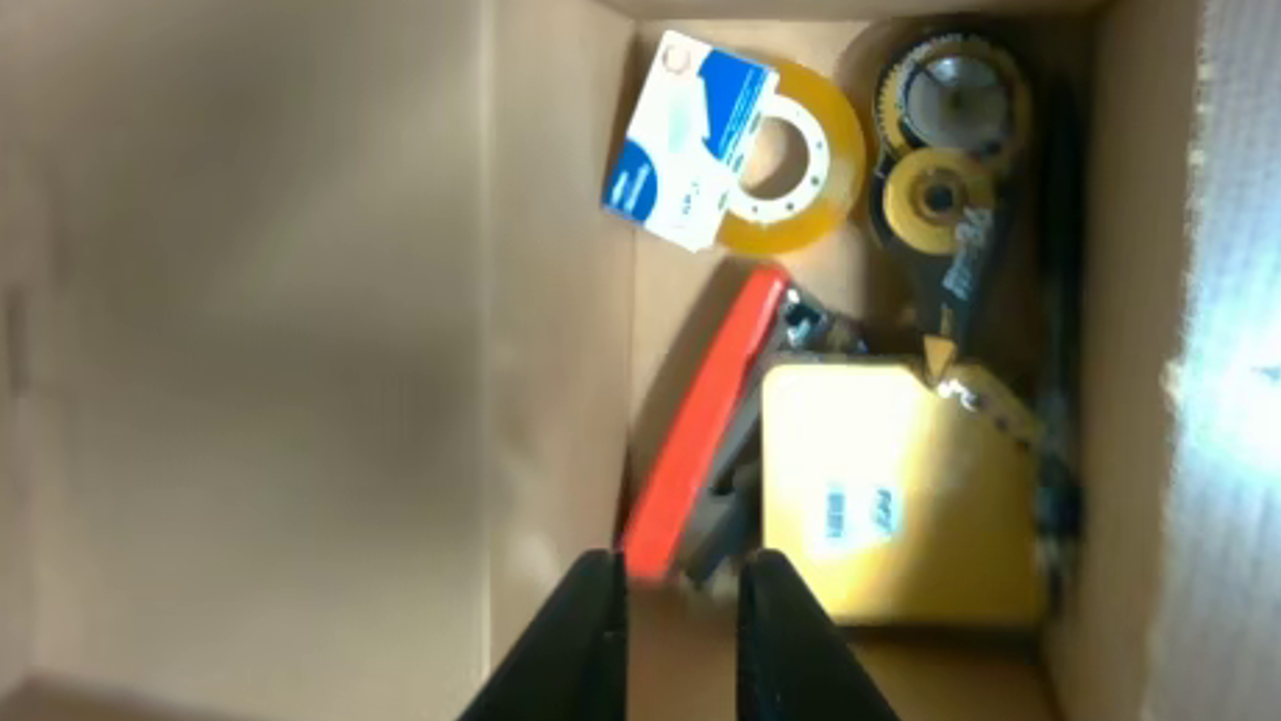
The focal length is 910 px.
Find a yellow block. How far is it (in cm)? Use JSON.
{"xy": [900, 480], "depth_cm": 24.7}
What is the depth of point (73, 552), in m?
0.23
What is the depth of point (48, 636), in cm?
22.9
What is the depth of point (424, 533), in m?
0.20
